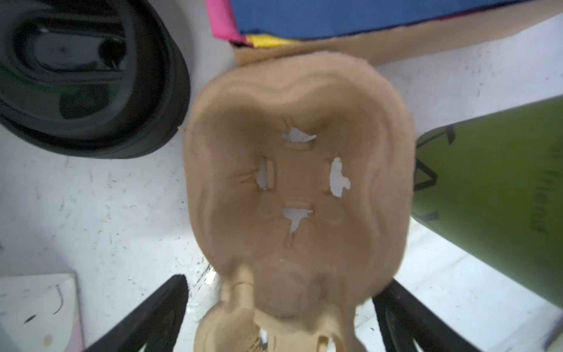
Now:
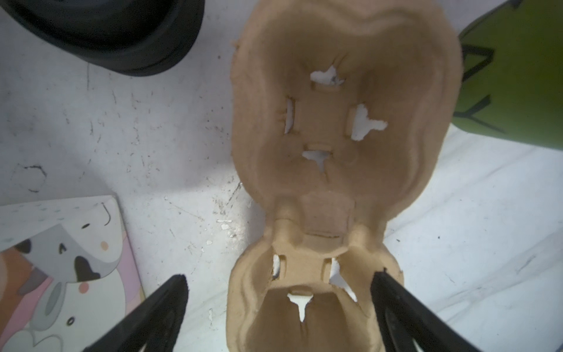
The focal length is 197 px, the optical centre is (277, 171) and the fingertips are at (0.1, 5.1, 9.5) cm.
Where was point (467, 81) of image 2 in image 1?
[420, 190]
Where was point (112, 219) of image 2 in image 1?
[65, 303]
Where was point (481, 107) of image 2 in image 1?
[433, 219]
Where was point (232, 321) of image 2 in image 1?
out of view
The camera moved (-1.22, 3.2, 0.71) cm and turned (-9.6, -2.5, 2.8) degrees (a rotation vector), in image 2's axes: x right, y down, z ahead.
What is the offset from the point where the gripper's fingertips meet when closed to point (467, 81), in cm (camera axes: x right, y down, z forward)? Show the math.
Same point in image 1: (420, 190)
Lens distortion: small, but non-square pixels can throw off triangulation
Depth ≈ 10.2 cm
Right of the camera ≈ 9.8 cm
Down from the camera ≈ -4.4 cm
From the fingertips = (right, down, depth) - fingertips = (9.8, -4.4, 10.2) - (0.1, 5.1, 9.5) = (9.7, -9.5, 0.7) cm
Between the fingers? no
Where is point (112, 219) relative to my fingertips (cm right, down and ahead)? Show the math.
Same point in image 1: (65, 303)
Lens distortion: small, but non-square pixels can throw off triangulation
Depth ≈ 13.6 cm
Right of the camera ≈ -11.4 cm
Down from the camera ≈ 3.1 cm
From the fingertips = (right, down, depth) - fingertips = (-11.4, 3.1, 13.6) - (0.1, 5.1, 9.5) = (-11.5, -2.0, 4.1) cm
Between the fingers? no
